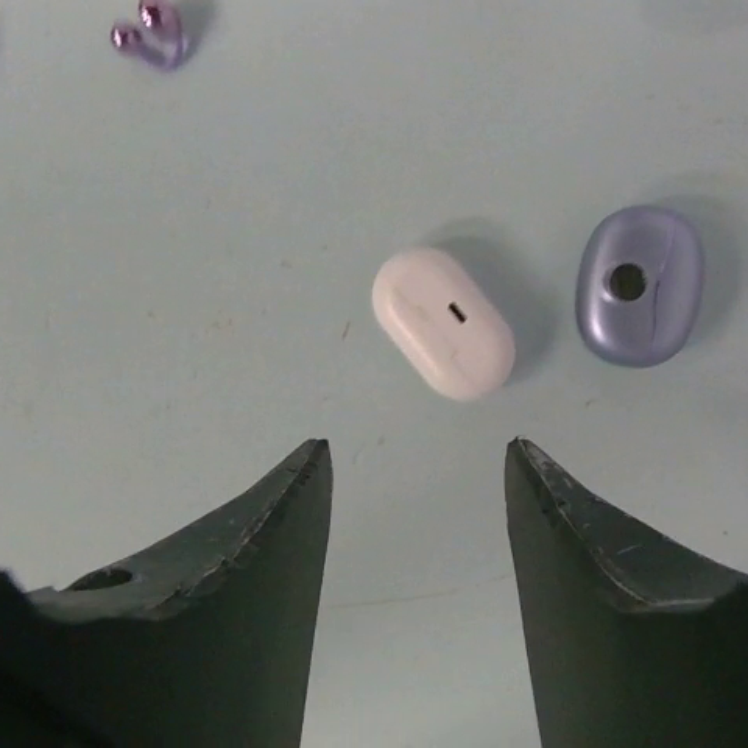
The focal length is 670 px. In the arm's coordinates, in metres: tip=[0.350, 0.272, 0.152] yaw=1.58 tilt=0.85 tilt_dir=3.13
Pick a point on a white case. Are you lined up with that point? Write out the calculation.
White case: at (443, 323)
Spot straight below the gripper: (413, 405)
Gap right in the image ~ 0.011 m
Gap up in the image ~ 0.034 m
Image right, in the arm's axes = (cos(yaw), sin(yaw)) = (cos(1.58), sin(1.58)) = (-0.009, 1.000)
Image up, in the arm's axes = (-sin(yaw), cos(yaw)) = (-1.000, -0.009)
Move = gap right * image right + gap up * image up = 0.011 * (-0.009, 1.000) + 0.034 * (-1.000, -0.009) = (-0.034, 0.011) m
Goal = tip + move = (0.350, 0.272) + (-0.034, 0.011) = (0.316, 0.283) m
Length of the move = sqrt((-0.034)**2 + 0.011**2) = 0.036 m
Lined up (within 0.02 m)? 0.036 >= 0.02, so no
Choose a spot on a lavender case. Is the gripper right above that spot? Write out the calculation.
Lavender case: at (639, 285)
Spot straight below the gripper: (413, 405)
Gap right in the image ~ 0.087 m
Gap up in the image ~ 0.048 m
Image right, in the arm's axes = (cos(yaw), sin(yaw)) = (cos(1.58), sin(1.58)) = (-0.009, 1.000)
Image up, in the arm's axes = (-sin(yaw), cos(yaw)) = (-1.000, -0.009)
Move = gap right * image right + gap up * image up = 0.087 * (-0.009, 1.000) + 0.048 * (-1.000, -0.009) = (-0.049, 0.087) m
Goal = tip + move = (0.350, 0.272) + (-0.049, 0.087) = (0.301, 0.359) m
Length of the move = sqrt((-0.049)**2 + 0.087**2) = 0.100 m
Lined up (within 0.02 m)? 0.100 >= 0.02, so no
